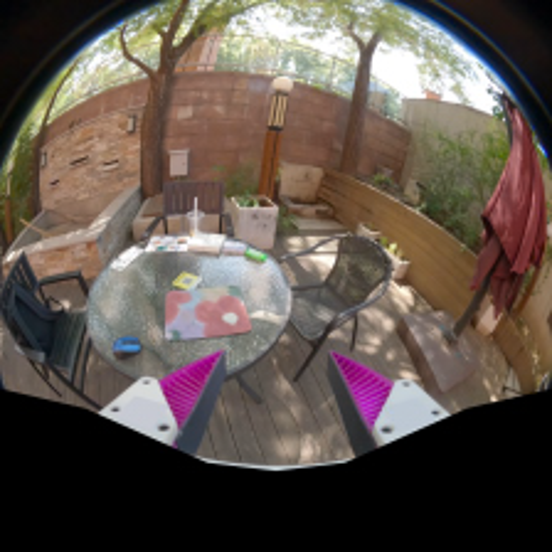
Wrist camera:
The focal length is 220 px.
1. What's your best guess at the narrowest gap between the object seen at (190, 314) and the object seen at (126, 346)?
8.3 cm.
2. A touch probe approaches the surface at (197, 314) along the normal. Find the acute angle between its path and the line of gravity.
2°.
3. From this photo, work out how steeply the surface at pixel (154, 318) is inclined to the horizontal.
0°.
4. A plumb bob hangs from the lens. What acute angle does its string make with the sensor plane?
36°.
